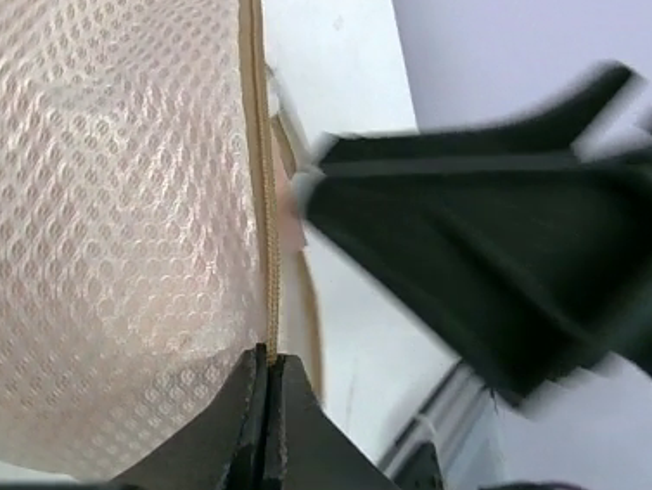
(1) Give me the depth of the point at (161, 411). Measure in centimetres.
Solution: It's roughly 14.5 cm from the lens.
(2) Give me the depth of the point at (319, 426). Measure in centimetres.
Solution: It's roughly 9.8 cm from the lens.
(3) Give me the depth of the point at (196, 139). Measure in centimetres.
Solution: It's roughly 14.1 cm from the lens.
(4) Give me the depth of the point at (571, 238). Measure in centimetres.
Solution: It's roughly 17.0 cm from the lens.
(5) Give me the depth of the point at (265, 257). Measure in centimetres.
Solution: It's roughly 14.8 cm from the lens.
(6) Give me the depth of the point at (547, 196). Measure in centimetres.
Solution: It's roughly 17.0 cm from the lens.
